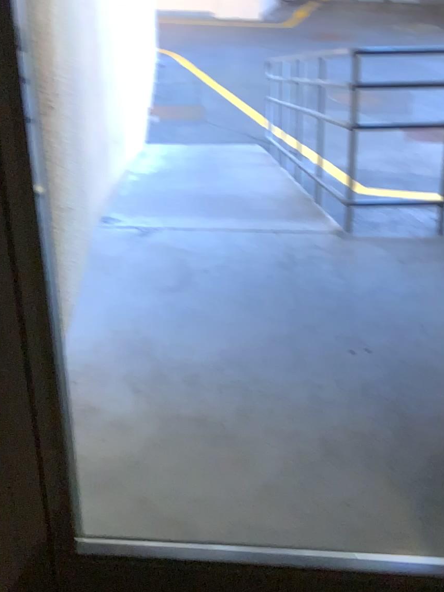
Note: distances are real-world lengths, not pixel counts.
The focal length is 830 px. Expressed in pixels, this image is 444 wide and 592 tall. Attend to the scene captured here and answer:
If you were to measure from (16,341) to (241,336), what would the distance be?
1.57 metres

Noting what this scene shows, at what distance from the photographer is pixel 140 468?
7.94 feet

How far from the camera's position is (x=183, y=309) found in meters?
3.32

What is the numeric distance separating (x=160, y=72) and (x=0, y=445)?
7.58 ft

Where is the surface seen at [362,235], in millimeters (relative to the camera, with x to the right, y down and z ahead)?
(668, -286, 3928)

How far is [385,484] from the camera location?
2.34m

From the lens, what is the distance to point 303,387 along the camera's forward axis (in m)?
2.81

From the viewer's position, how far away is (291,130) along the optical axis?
3.78 metres

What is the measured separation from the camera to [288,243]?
3838 millimetres

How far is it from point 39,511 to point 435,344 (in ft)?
5.60

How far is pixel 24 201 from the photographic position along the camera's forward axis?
5.20ft

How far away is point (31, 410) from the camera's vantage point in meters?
1.70

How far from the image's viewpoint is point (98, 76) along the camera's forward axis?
2.67m

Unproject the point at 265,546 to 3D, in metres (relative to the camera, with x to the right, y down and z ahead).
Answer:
(0.11, 0.62, 2.05)

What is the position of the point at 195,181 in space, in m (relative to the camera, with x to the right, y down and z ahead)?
(-0.12, -0.53, 3.83)
